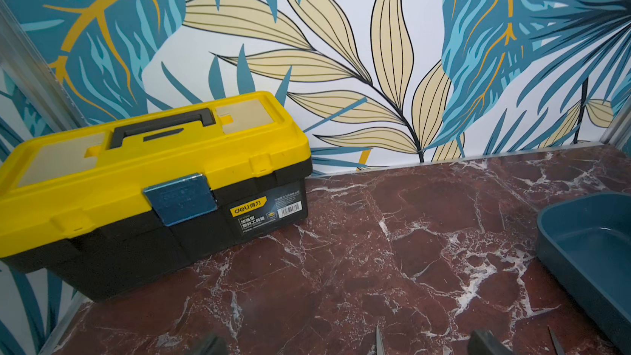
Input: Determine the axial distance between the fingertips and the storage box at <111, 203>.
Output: 7.4 in
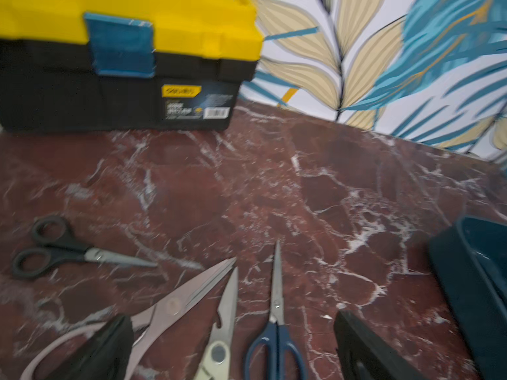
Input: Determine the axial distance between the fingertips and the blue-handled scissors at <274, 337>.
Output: 3.3 in
